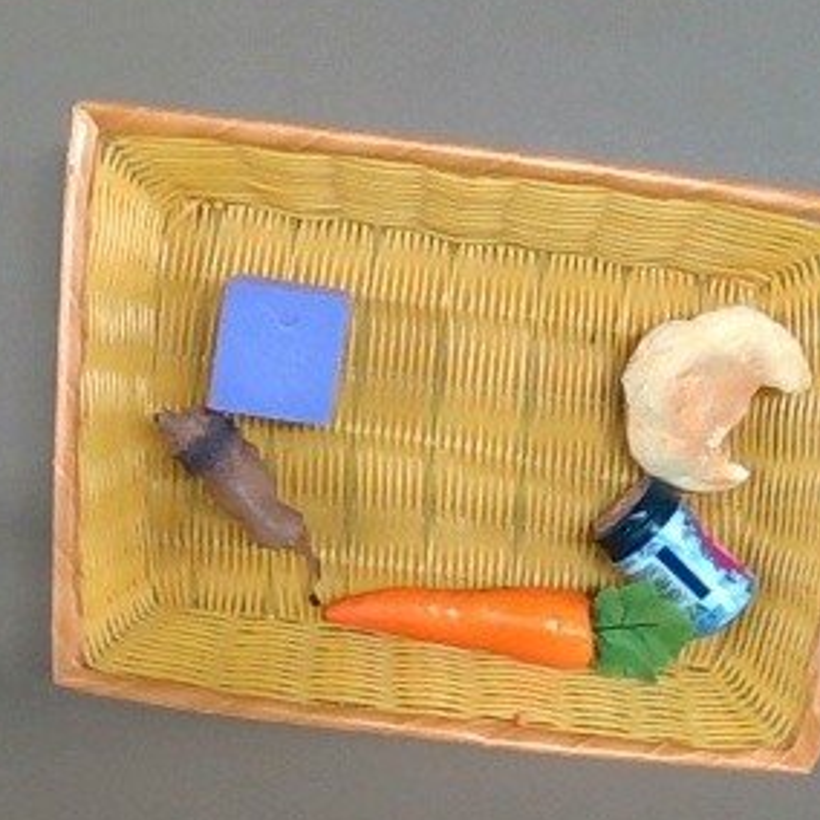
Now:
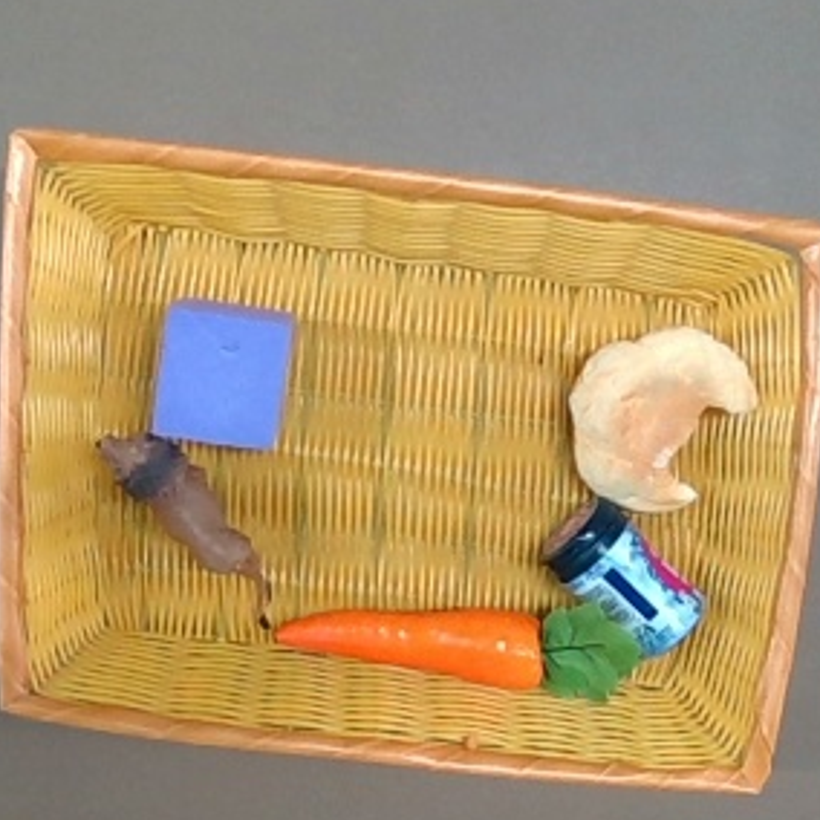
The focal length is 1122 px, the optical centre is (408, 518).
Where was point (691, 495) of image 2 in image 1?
[743, 475]
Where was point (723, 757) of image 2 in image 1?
[773, 738]
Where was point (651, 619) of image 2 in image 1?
[703, 598]
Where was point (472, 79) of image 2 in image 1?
[527, 57]
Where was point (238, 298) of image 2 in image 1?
[292, 275]
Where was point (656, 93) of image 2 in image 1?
[712, 73]
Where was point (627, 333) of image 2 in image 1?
[680, 313]
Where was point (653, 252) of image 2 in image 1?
[709, 231]
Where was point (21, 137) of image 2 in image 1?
[84, 109]
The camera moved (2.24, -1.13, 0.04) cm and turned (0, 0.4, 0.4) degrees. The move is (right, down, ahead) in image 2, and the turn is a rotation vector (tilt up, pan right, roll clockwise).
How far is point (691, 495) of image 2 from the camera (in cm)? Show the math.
In image 1: (743, 475)
Lens distortion: small
With the camera's turn undone = (743, 475) rotated by (0, -0.4, -0.4) degrees = (734, 473)
Parallax in x = 734 - 691 = 43 px
Pixels from centre = 734 - 408 = 326 px
Depth = (focal length · move right - pixels from centre · move ahead) / parallax = (1122 · 2.24 - 326 · 0.04) / 43 = (2513.28 - 13.04) / 43 = 2500.24 / 43 = 58.1 cm
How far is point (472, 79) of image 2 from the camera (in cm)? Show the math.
In image 1: (527, 57)
Lens distortion: small
With the camera's turn undone = (527, 57) rotated by (0, -0.4, -0.4) degrees = (516, 57)
Parallax in x = 516 - 472 = 44 px
Pixels from centre = 516 - 408 = 108 px
Depth = (focal length · move right - pixels from centre · move ahead) / parallax = (1122 · 2.24 - 108 · 0.04) / 44 = (2513.28 - 4.32) / 44 = 2508.96 / 44 = 57.0 cm
